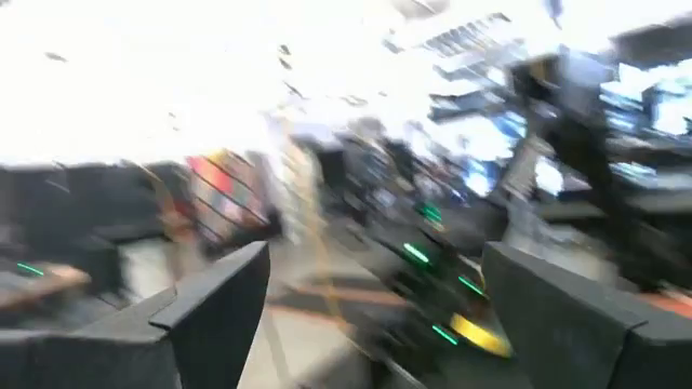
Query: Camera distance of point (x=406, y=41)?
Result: 436.6 centimeters
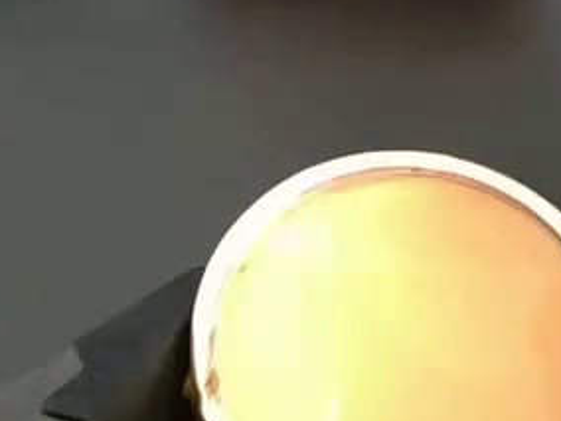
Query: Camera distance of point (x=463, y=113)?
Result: 25.7 centimeters
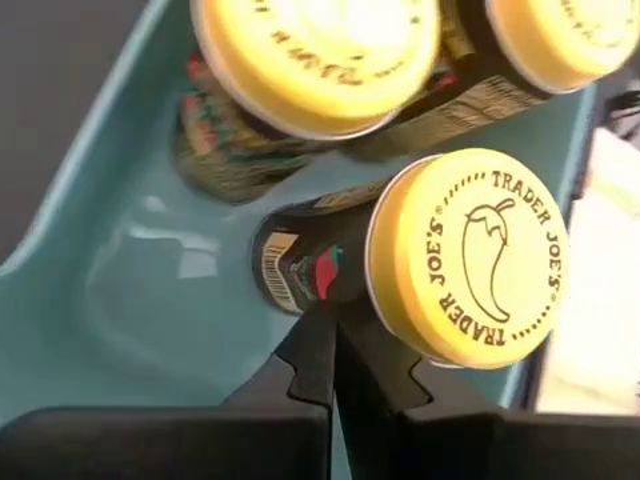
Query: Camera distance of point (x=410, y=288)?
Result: 8.3 centimeters
